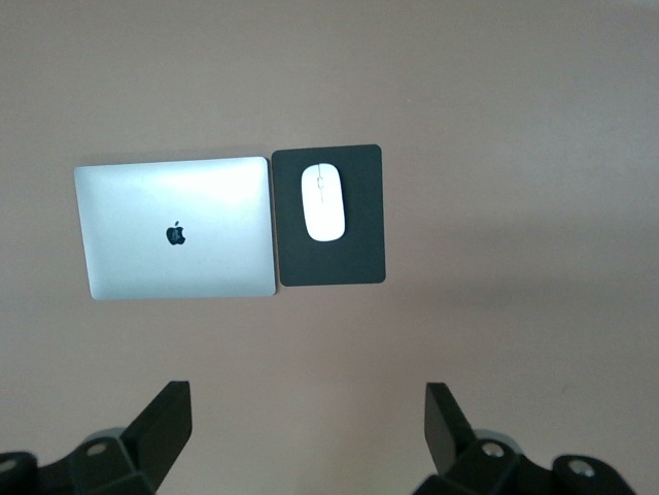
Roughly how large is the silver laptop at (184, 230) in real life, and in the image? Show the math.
Actual size ~ 30.3 cm
Opposite edges: (83, 236), (271, 225)
Size in the image = sqrt((271 - 83)**2 + (236 - 225)**2) = 188 px
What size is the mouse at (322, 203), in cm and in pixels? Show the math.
Actual size ~ 11.3 cm
Opposite edges: (319, 164), (326, 240)
Size in the image = sqrt((326 - 319)**2 + (240 - 164)**2) = 76 px
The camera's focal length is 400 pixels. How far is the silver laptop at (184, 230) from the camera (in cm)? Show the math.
Distance = focal length * actual size / size in the image = 400 * 30.3 / 188 = 64.5 cm
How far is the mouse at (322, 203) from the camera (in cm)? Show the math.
Distance = focal length * actual size / size in the image = 400 * 11.3 / 76 = 59.5 cm
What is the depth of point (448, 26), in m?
0.557
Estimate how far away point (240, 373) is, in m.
0.650
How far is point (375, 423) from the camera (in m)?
0.651
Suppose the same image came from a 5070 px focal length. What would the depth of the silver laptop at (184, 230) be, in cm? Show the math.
Distance = focal length * actual size / size in the image = 5070 * 30.3 / 188 = 817.1 cm
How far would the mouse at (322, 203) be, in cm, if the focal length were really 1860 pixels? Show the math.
Distance = focal length * actual size / size in the image = 1860 * 11.3 / 76 = 276.6 cm
